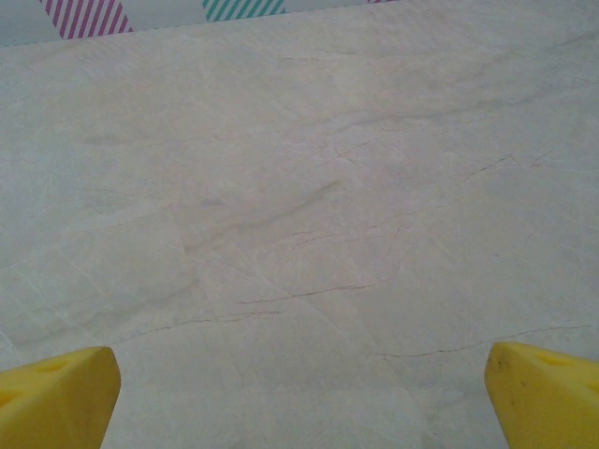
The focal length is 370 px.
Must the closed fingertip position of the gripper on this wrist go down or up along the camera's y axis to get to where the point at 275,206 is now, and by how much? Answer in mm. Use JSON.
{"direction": "up", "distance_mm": 46}

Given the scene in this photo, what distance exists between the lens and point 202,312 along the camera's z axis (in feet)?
0.57

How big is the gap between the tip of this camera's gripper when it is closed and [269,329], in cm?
7.6

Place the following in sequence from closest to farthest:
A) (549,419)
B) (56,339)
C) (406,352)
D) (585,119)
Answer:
(549,419) < (406,352) < (56,339) < (585,119)

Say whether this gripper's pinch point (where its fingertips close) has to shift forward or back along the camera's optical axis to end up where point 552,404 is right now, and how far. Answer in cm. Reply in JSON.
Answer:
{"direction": "back", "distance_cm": 2.3}

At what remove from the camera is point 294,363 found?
155 millimetres

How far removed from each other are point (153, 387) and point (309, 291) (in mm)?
79

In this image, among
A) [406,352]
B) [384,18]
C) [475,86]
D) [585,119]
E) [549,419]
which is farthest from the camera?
[384,18]

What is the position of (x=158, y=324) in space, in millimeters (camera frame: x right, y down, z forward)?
(-65, 47, 174)

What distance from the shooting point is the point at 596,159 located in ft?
0.68

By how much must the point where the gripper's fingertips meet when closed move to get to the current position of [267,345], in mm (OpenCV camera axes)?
(-14, 18, 69)

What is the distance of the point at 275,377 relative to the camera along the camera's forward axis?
0.15 meters

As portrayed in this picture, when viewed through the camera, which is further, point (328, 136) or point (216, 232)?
point (328, 136)

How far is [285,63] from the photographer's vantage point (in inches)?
12.28

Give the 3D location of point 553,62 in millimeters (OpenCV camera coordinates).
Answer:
(191, -121, 269)

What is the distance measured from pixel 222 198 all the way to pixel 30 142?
179 mm

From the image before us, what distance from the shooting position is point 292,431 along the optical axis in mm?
140

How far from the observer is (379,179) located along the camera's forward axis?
0.707 feet

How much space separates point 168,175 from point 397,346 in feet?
0.57

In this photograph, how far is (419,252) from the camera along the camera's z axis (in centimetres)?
18.2

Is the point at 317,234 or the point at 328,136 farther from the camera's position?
the point at 328,136

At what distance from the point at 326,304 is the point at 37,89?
1.119 ft

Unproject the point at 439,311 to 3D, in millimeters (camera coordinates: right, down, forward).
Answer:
(64, 38, 162)

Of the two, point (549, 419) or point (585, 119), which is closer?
point (549, 419)

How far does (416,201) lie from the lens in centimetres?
20.2

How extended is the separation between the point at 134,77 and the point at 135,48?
0.06 meters

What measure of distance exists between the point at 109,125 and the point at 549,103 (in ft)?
1.03
